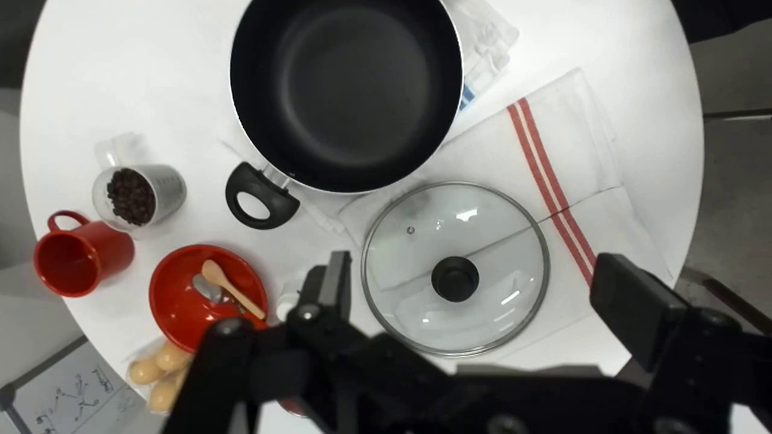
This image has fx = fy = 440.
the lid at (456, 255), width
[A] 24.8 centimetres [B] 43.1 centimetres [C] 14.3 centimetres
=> [A] 24.8 centimetres
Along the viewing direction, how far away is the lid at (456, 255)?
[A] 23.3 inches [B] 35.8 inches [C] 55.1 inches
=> [A] 23.3 inches
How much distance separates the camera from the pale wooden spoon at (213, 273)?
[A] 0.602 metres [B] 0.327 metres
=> [A] 0.602 metres
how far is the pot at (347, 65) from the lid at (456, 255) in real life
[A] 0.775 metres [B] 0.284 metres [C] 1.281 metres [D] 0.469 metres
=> [B] 0.284 metres
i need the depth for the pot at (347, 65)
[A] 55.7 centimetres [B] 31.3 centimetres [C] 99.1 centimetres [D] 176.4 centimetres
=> [A] 55.7 centimetres
